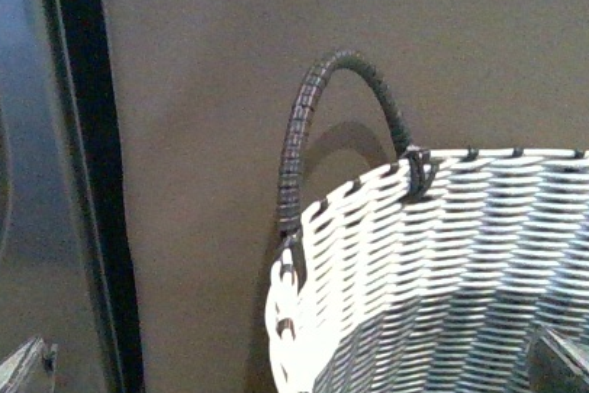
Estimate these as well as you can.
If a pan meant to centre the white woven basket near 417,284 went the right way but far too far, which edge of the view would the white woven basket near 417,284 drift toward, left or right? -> left
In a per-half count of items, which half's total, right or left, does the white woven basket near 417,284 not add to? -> left
